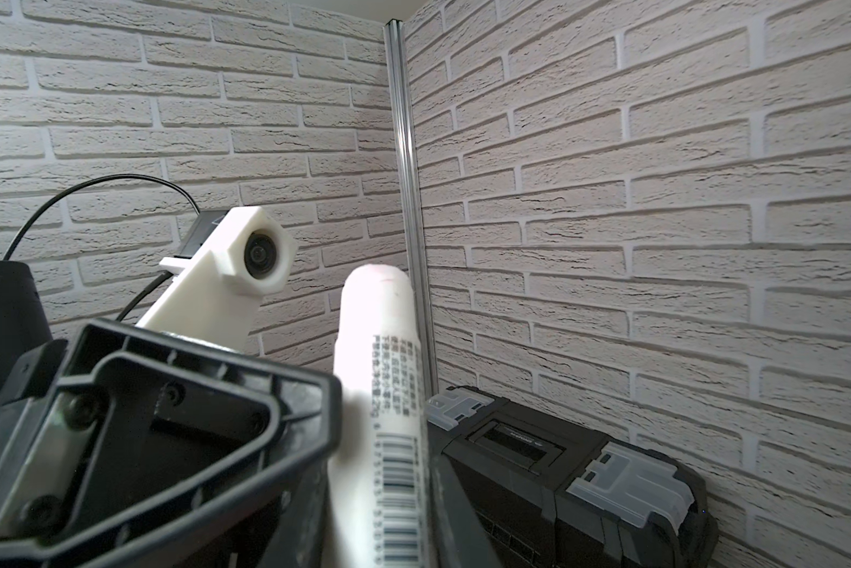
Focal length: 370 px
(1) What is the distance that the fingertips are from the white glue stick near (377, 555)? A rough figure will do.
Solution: 3 centimeters
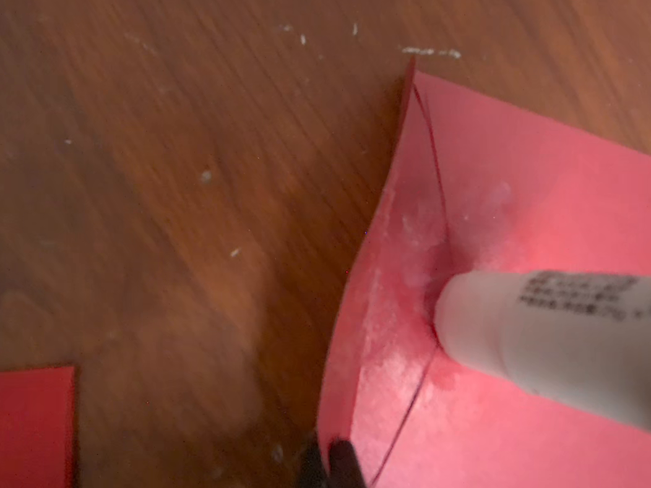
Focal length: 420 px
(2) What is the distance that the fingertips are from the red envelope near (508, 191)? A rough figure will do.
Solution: 8 centimeters
